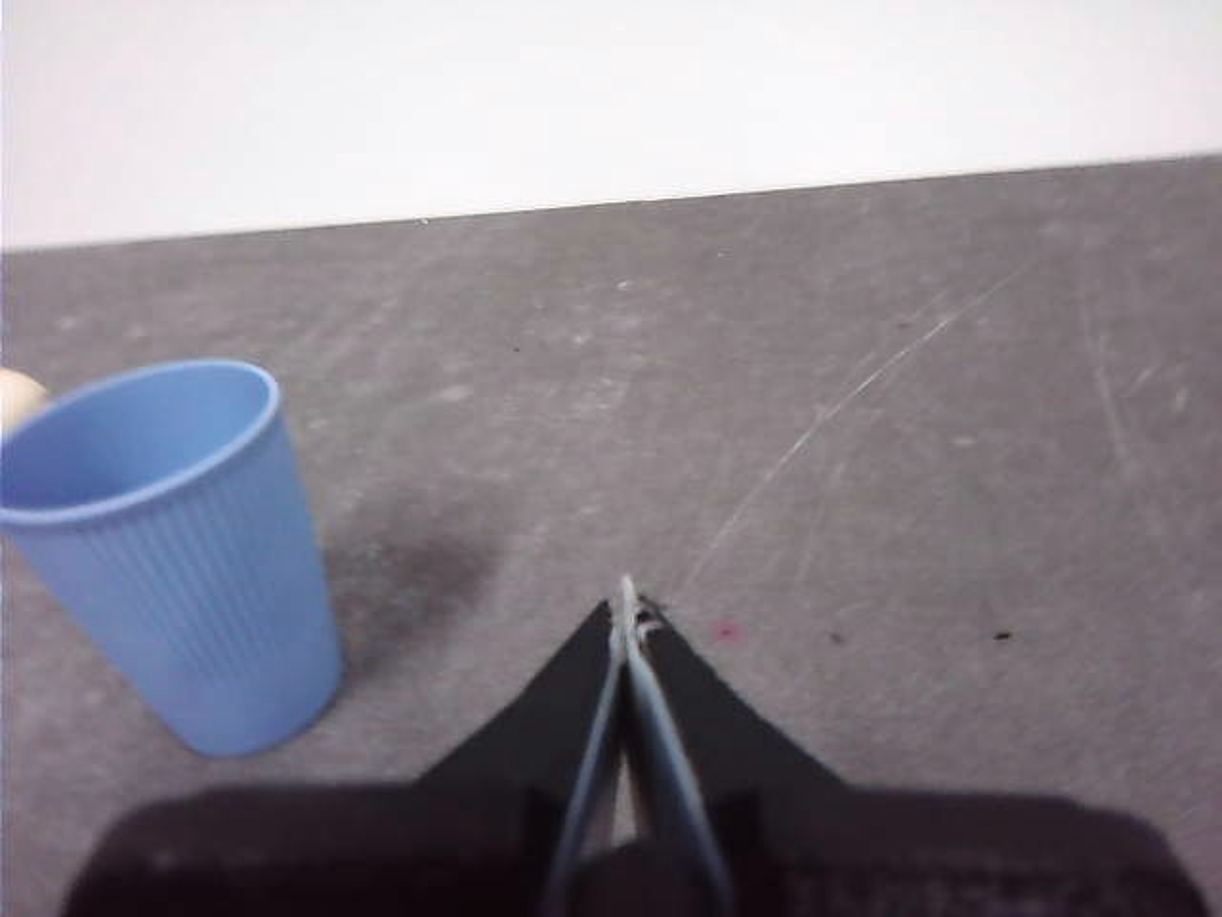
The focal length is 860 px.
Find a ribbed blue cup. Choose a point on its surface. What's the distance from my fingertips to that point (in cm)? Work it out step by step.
Where the fingertips would meet: at (625, 622), depth ≈ 13.4 cm
Ribbed blue cup: at (155, 497), depth ≈ 21.6 cm
Ahead = object depth - fingertip depth = 21.6 - 13.4 = 8.2 cm
Right of the fingertips ≈ -11.7 cm
Down from the fingertips ≈ -1.5 cm
Total distance = √(ahead² + right² + down²) = √(8.2² + (-11.7)² + (-1.5)²) = 14.4 cm
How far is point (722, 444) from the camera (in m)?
0.40
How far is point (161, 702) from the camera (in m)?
0.26
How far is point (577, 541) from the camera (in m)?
0.35
